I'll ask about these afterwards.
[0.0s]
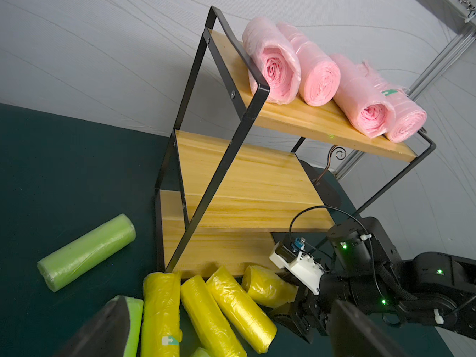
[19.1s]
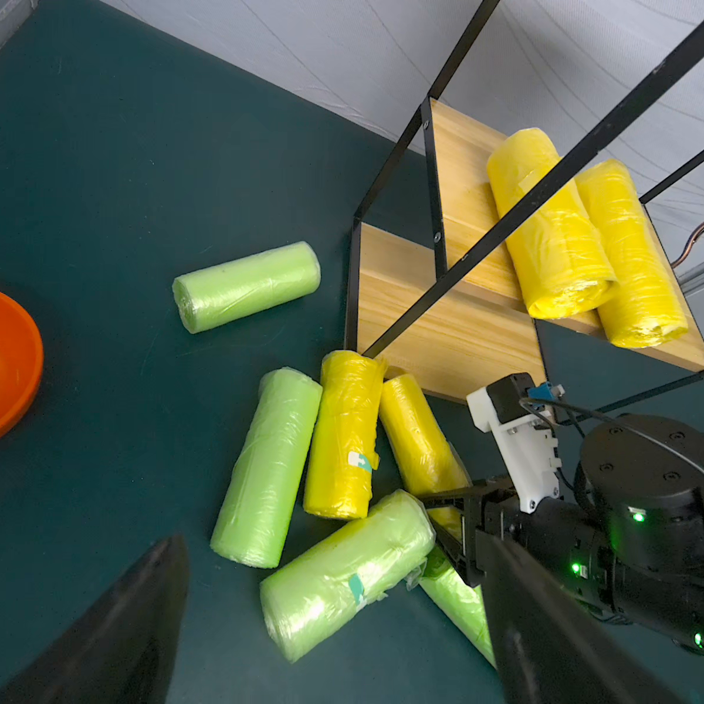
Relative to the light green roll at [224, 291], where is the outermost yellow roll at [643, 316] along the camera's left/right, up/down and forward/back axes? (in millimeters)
Right by 308mm, down by 25mm, back by 82mm

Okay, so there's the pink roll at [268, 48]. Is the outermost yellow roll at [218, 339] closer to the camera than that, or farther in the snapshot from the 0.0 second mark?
Farther

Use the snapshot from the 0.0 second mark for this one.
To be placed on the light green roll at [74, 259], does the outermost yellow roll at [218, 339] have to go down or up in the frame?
Up

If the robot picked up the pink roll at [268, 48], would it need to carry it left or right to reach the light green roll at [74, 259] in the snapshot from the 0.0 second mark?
Left

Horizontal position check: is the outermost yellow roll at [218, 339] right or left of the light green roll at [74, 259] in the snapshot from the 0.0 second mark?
Right

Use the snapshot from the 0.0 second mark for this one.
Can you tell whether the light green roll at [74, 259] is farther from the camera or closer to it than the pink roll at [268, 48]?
Farther

